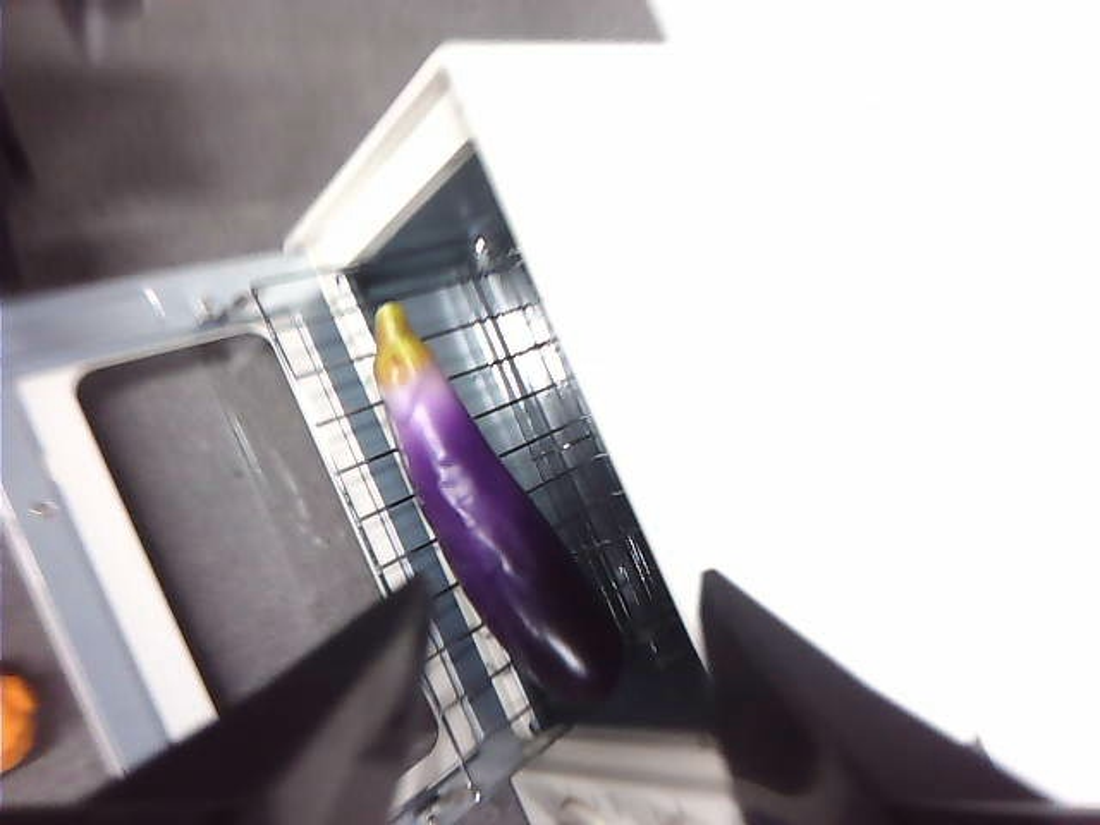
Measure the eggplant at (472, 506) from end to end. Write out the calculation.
Physical size ≈ 17.8 cm
Endpoints: (375, 364), (600, 695)
Apparent size = √((600 - 375)² + (695 - 364)²) = 400 px
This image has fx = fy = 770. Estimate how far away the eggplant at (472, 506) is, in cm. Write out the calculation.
Distance from the camera = focal length × physical size / apparent size = 770 × 17.8 / 400 = 34.3 cm
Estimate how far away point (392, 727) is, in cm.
10.1
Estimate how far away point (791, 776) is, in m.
0.08
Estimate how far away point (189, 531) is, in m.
0.37
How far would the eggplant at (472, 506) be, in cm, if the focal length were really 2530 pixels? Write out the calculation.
Distance from the camera = focal length × physical size / apparent size = 2530 × 17.8 / 400 = 112.6 cm
